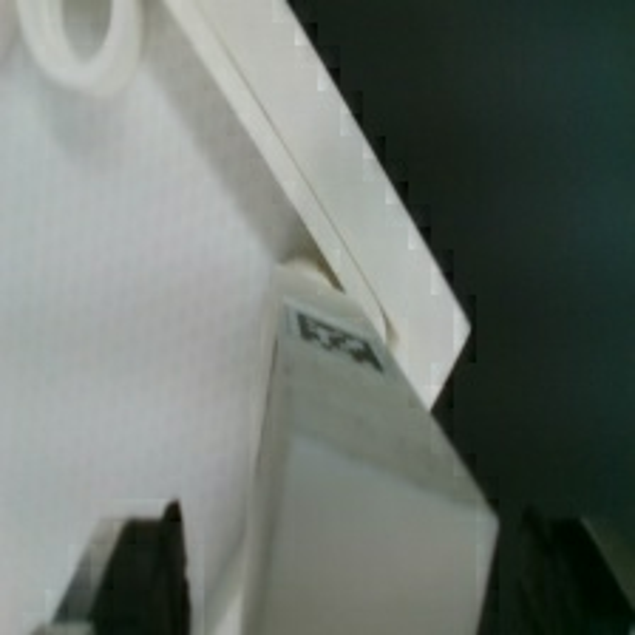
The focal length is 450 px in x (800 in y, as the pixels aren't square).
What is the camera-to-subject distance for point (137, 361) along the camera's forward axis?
185 millimetres

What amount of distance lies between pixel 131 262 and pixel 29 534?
0.255 ft

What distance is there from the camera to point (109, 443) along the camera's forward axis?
7.34 inches

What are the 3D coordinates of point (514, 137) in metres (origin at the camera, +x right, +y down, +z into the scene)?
(0.085, -0.043, 0.198)

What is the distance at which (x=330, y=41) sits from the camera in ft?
0.606

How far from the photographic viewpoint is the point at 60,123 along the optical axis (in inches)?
6.82

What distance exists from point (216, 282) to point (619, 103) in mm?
185

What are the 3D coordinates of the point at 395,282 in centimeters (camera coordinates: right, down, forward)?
(2.8, -0.7, 17.1)

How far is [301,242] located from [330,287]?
0.78 inches

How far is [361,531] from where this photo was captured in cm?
6.1

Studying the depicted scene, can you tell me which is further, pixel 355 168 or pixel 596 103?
pixel 596 103

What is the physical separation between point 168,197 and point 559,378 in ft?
0.597

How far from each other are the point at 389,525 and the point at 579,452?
0.195m

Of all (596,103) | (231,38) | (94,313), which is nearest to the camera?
(231,38)

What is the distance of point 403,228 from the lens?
0.170 m

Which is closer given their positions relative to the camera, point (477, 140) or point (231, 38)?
point (231, 38)

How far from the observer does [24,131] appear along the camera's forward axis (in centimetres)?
17.2

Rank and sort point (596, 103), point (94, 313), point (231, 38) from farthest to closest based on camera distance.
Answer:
point (596, 103), point (94, 313), point (231, 38)

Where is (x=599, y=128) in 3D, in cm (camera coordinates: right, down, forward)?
(12.5, -4.7, 20.2)

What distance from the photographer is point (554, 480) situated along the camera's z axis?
217mm

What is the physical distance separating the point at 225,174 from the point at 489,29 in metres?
0.117

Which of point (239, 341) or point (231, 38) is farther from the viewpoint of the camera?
point (239, 341)

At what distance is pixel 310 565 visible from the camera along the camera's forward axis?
0.198 ft
